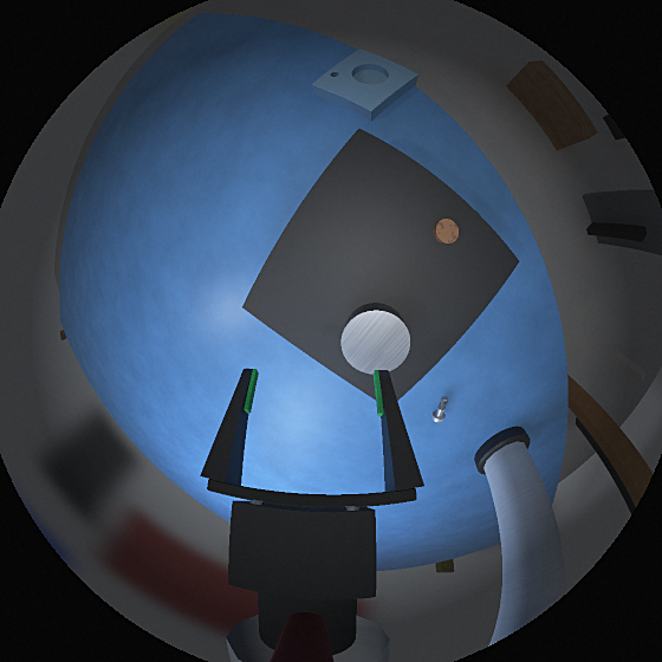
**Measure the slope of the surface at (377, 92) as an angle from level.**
~0°.

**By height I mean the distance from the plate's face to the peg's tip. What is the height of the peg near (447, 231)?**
~7 millimeters.

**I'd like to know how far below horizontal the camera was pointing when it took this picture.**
~67°.

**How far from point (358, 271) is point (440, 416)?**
~176 millimeters.

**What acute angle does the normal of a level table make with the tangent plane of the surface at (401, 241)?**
~90°.

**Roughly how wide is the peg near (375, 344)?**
~43 millimeters.

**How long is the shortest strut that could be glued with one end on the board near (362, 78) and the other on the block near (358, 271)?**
~35 millimeters.

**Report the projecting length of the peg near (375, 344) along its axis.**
~19 millimeters.

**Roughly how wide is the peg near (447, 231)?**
~15 millimeters.

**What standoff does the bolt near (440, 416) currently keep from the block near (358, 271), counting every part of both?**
~58 millimeters.

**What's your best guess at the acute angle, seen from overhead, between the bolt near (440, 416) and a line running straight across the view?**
~89°.

